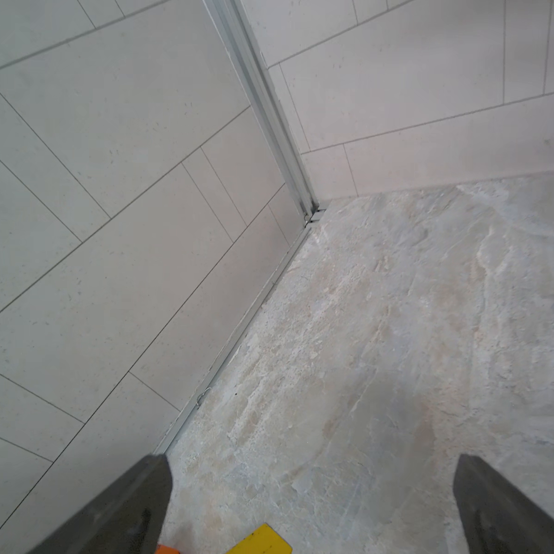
- In the eye-in-hand camera, how far vertically is the yellow wedge block from the gripper's approach line (cm)?
- down 14.9 centimetres
- Which side of the fingers is the yellow wedge block on, and how far over (cm)?
- left 3.5 centimetres
- How far forward is the yellow wedge block, measured from the fingertips along where the gripper points (cm)?
- approx. 5.5 centimetres
